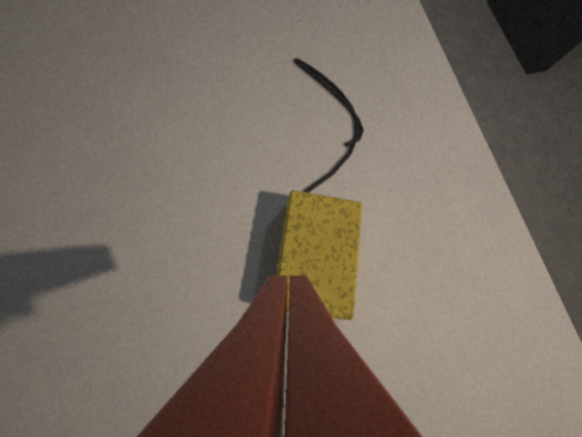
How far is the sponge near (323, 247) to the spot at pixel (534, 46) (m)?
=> Roughly 1.842 metres
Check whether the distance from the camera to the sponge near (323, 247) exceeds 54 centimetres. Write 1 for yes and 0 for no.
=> 0
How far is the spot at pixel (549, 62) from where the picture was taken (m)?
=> Roughly 1.449 metres
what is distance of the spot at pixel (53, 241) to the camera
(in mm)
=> Roughly 238 millimetres
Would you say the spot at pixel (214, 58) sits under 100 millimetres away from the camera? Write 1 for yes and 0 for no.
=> 0
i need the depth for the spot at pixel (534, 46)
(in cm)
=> Roughly 143.8 centimetres
